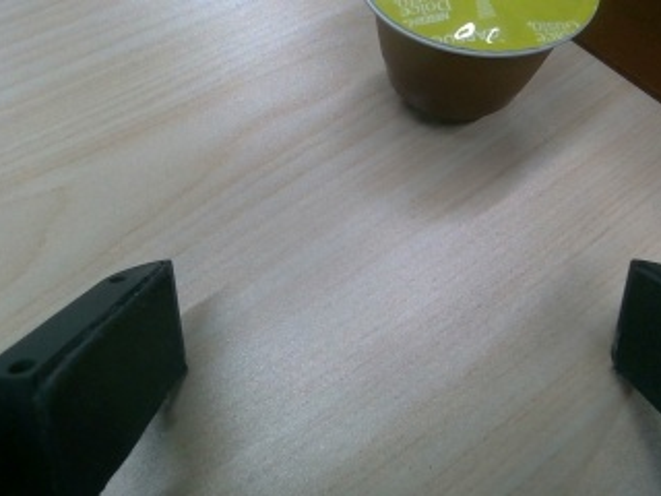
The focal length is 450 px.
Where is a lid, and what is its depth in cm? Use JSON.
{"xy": [486, 27], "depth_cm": 9.3}
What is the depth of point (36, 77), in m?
0.138
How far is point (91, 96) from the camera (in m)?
0.135
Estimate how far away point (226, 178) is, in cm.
12.3
